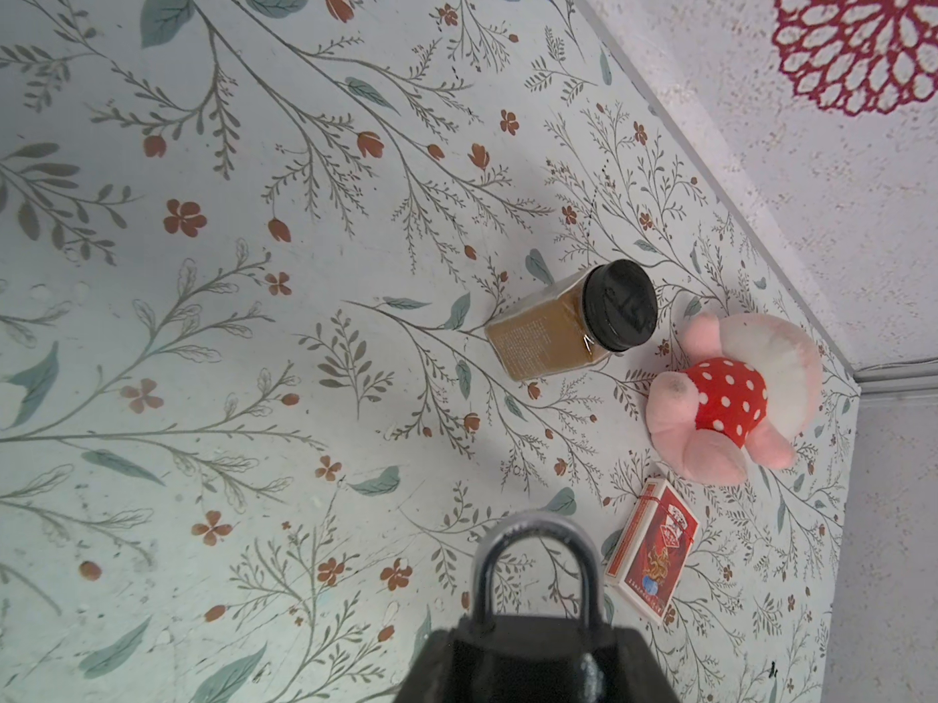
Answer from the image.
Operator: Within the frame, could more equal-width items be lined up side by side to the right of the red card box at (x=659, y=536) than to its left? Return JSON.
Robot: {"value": "no"}
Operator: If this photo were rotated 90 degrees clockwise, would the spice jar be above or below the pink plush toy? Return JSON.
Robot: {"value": "above"}
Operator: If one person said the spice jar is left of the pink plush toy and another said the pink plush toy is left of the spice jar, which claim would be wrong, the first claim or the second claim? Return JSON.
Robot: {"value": "the second claim"}
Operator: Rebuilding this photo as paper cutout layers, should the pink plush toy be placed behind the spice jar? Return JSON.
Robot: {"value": "yes"}
